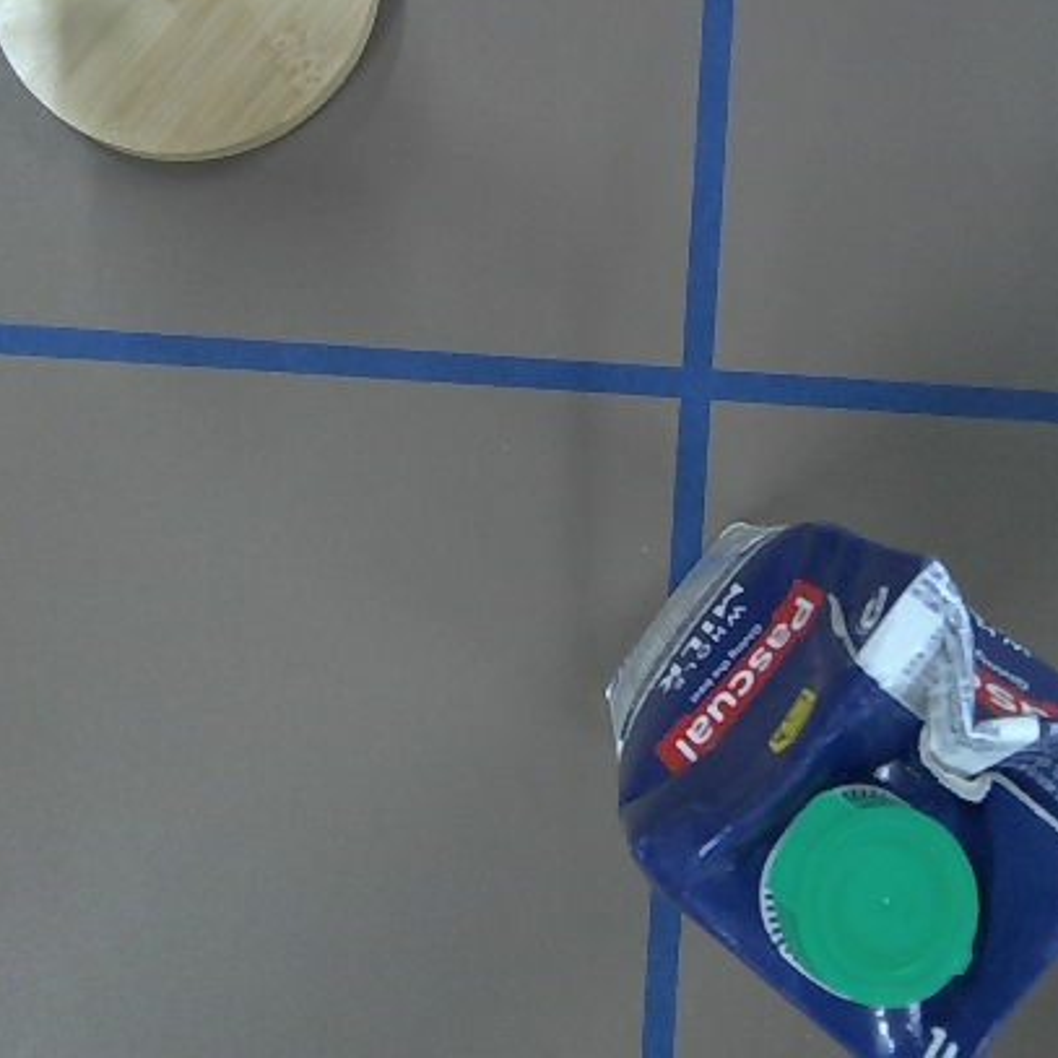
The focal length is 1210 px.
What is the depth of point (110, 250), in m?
0.39
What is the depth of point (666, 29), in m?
0.39
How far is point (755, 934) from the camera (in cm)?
19.1
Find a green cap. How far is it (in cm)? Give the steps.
Position in the image: (869, 898)
Endpoints: (778, 844), (970, 959)
Span in the image = √((970 - 778)² + (959 - 844)²) = 224 px
Actual span ≈ 3.4 cm
Depth = focal length × actual span / span in the image = 1210 × 3.4 / 224 = 18.4 cm
